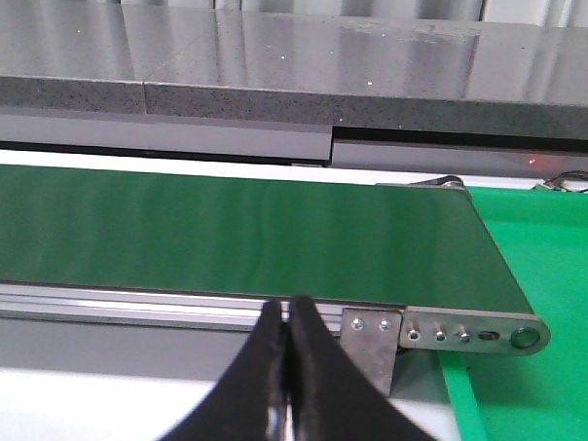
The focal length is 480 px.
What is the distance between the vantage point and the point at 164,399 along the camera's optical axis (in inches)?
11.81

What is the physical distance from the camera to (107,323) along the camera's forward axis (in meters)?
0.336

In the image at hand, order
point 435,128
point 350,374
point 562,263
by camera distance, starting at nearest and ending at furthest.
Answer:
1. point 350,374
2. point 562,263
3. point 435,128

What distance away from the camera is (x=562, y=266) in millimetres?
434

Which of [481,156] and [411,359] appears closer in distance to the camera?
[411,359]

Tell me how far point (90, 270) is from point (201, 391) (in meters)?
0.102

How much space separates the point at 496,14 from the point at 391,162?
699 mm

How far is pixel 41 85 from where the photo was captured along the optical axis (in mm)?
545

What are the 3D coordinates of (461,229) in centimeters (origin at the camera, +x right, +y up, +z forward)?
(12.1, -0.6, 35.1)

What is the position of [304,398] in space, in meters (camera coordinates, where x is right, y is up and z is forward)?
(0.002, -0.028, 0.078)

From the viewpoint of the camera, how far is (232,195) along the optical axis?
1.240 ft

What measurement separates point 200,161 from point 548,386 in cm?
44.1

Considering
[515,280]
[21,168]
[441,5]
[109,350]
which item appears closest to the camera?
[515,280]

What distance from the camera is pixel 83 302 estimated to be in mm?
287

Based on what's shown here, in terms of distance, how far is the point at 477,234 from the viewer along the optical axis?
34.5cm

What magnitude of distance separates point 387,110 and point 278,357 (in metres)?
0.494

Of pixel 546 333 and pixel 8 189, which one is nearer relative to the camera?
pixel 546 333

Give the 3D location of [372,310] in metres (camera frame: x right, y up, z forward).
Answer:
(0.044, -0.051, 0.276)

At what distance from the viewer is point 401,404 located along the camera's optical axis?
0.999 feet

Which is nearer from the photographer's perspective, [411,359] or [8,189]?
[411,359]

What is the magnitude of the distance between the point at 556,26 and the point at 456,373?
3.353ft

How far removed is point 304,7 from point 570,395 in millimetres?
993

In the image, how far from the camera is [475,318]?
27.1cm
